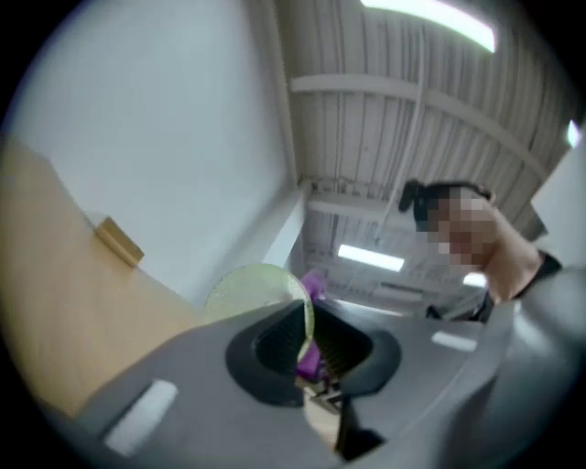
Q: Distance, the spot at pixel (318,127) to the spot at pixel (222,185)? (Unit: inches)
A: 56.5 inches.
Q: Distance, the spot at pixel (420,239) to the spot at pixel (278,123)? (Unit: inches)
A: 118.0 inches.
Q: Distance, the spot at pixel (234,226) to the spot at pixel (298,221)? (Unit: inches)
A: 37.8 inches.
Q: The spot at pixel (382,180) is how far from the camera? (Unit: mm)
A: 1756 millimeters.
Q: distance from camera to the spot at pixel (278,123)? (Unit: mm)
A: 1285 millimeters.
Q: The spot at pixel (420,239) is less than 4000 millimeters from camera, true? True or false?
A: True.
